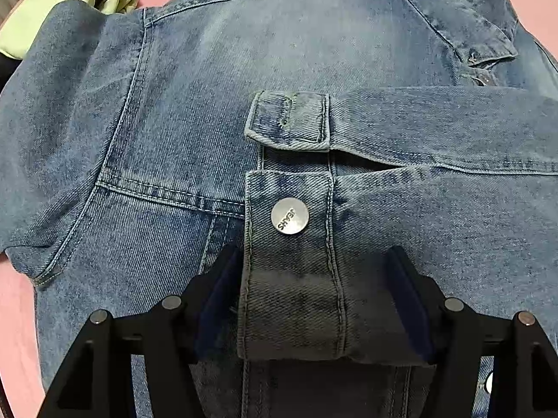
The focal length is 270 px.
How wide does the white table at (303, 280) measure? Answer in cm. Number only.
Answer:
No white table in view
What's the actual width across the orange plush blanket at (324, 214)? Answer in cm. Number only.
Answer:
Not visible
Give the pixel coordinates of the blue denim jacket.
Answer:
(311, 32)
Find a metal button. Give the pixel, then the depth in cm.
Answer:
(290, 217), 10.5 cm
